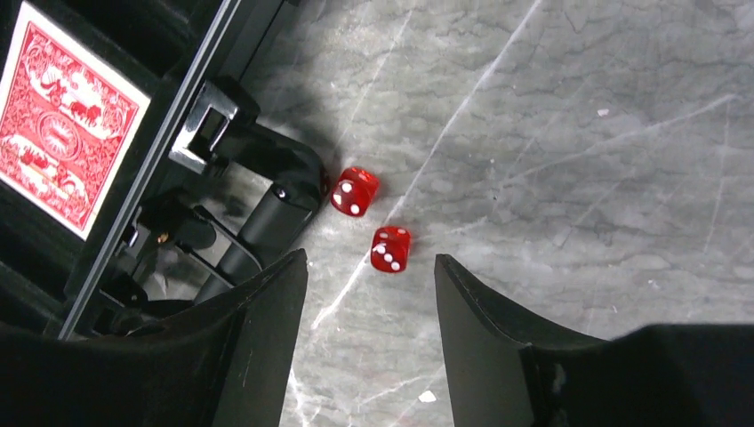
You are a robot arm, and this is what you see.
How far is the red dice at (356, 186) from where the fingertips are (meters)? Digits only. 0.044
